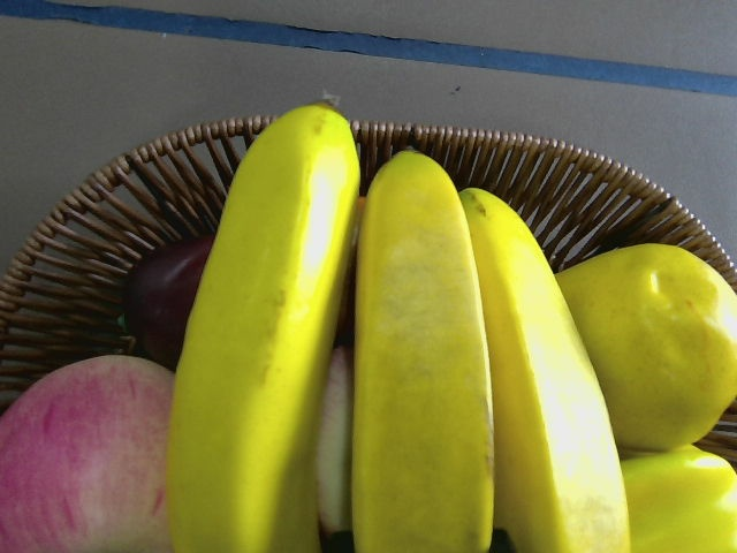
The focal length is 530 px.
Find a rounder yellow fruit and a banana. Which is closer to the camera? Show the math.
Rounder yellow fruit: pixel (653, 310), depth ≈ 17.4 cm
Banana: pixel (251, 369), depth ≈ 13.8 cm
Comparison: 13.8 < 17.4
Answer: banana
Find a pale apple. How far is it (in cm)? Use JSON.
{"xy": [83, 438], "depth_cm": 15.7}
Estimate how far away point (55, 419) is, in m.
0.16
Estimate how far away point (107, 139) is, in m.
0.24
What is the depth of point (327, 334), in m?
0.15
